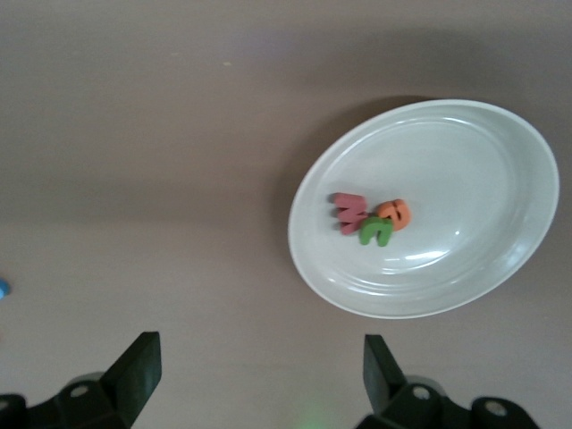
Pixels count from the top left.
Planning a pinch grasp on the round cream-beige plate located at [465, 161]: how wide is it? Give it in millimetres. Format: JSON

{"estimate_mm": 195}

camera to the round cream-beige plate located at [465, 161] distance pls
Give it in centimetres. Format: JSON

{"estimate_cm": 25.3}

